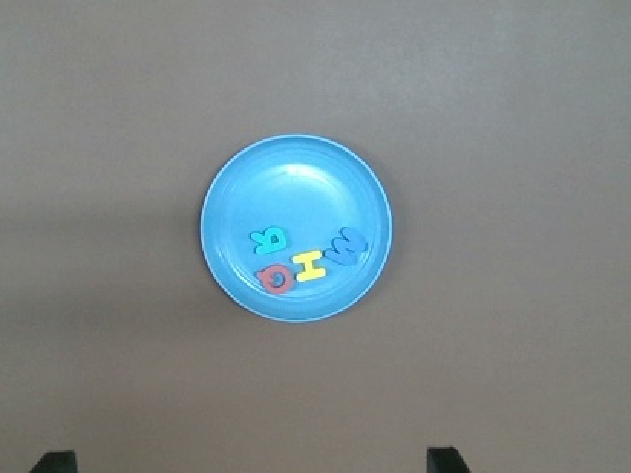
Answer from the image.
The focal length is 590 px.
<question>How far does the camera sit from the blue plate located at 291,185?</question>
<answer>62.2 cm.</answer>
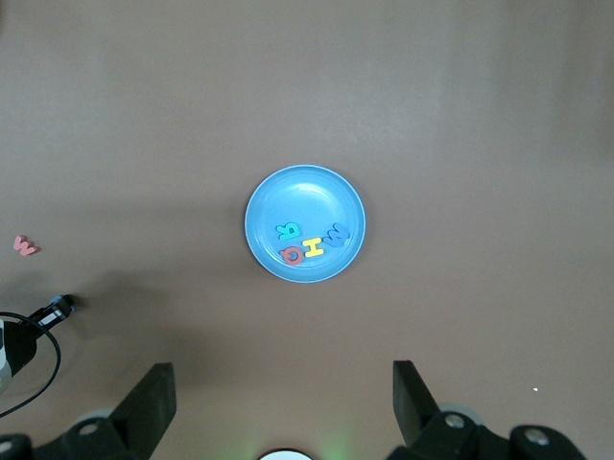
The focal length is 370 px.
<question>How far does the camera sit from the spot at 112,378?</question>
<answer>68.6 cm.</answer>
